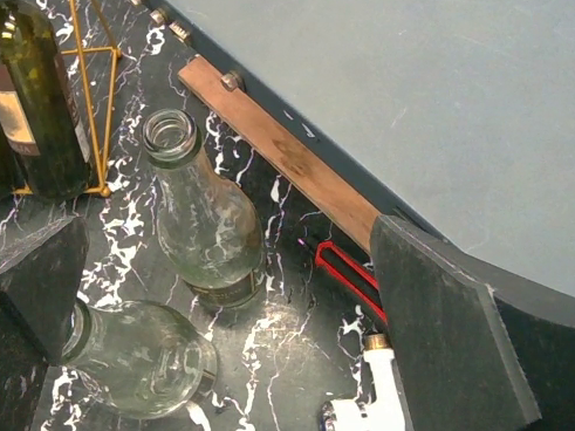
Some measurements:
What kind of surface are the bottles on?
They are on a black surface with white, marble-like veins.

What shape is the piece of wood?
A long, flat, narrow strip

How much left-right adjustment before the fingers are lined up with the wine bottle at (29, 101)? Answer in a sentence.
The lateral offset of the wine bottle at (29, 101) from the gripper fingertips is 186 millimeters left.

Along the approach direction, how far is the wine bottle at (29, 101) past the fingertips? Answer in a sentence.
Depth-wise, along the approach, the wine bottle at (29, 101) lies in front of the fingers by 267 millimeters.

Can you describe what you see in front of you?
Two empty clear glass bottles are in the middle and lower left, one upright and one lower down near my left gripper finger. Dark green bottles and a gold wire frame are at the upper left, and a strip of wood lies along the edge of a large grey panel. A red and black object and a white item with a brass-coloured end are near my right gripper finger.

